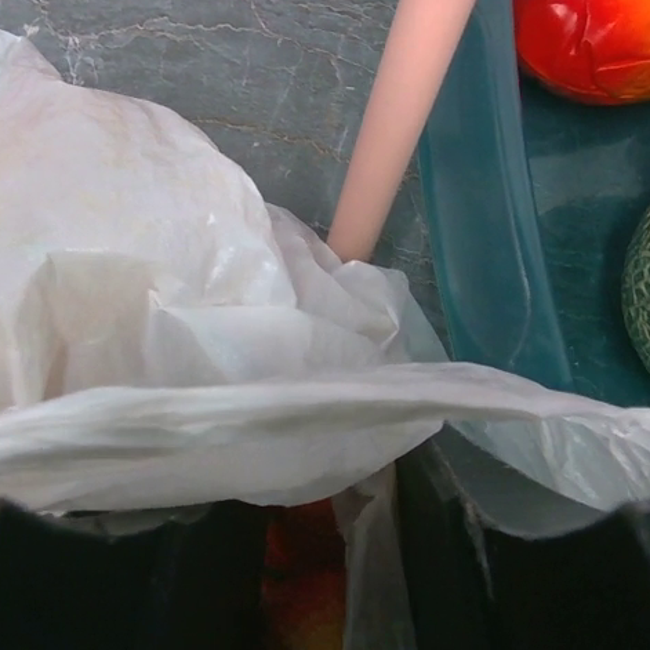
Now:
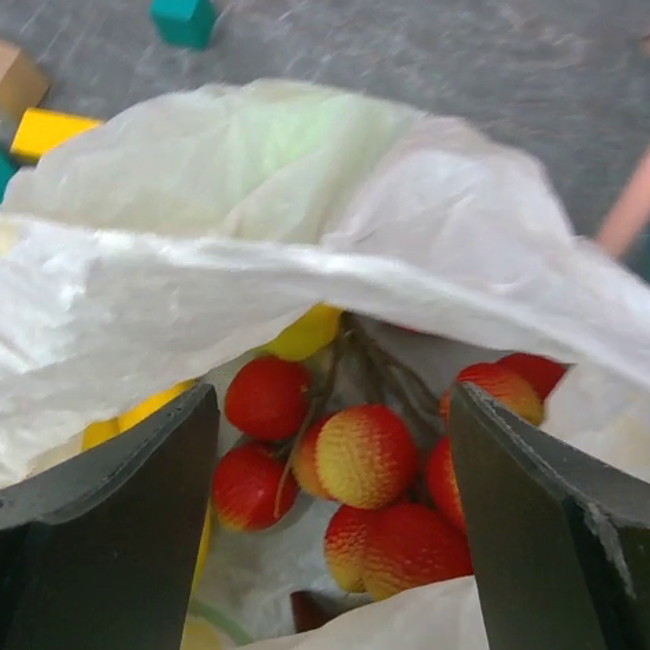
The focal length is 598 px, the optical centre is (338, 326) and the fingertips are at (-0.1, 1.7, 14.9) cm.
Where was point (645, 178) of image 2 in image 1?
[393, 88]
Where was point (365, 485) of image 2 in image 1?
out of view
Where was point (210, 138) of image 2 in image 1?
out of view
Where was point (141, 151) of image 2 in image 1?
out of view
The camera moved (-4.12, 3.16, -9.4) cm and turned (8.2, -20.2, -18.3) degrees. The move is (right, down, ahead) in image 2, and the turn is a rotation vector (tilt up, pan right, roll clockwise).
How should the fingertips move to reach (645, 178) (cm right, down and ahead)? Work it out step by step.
In image 1: (393, 88)
Lens distortion: small
Corrected for the turn = (393, 88) rotated by (-8.2, 20.2, 18.3) degrees = (679, 226)
Parallax in y = 226 - 178 = 48 px
Pixels from centre = 226 - 326 = -100 px
Depth = (focal length * move down - pixels from centre * move ahead) / parallax = (598 * 3.16 - (-100) * (-9.4)) / 48 = (1889.68 - 940) / 48 = 949.68 / 48 = 19.8 cm
Right of the camera ~ 10.3 cm
Down from the camera ~ -5.0 cm
From the fingertips = (right, down, depth) - fingertips = (10.3, -5.0, 19.8) - (-0.1, 1.7, 14.9) = (10.4, -6.7, 4.9) cm
Between the fingers? no
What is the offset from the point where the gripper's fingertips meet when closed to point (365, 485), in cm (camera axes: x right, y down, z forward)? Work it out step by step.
In image 1: out of view, so can't triangulate
Depth by eye ~ 20.4 cm
Right of the camera = (x - centre x) * depth / focal length = (365 - 338) * 20.4 / 598 = 0.9 cm
Down from the camera = (y - centre y) * depth / focal length = (485 - 326) * 20.4 / 598 = 5.4 cm
From the fingertips = (right, down, depth) - fingertips = (0.9, 5.4, 20.4) - (-0.1, 1.7, 14.9) = (1.0, 3.7, 5.5) cm
Between the fingers? no
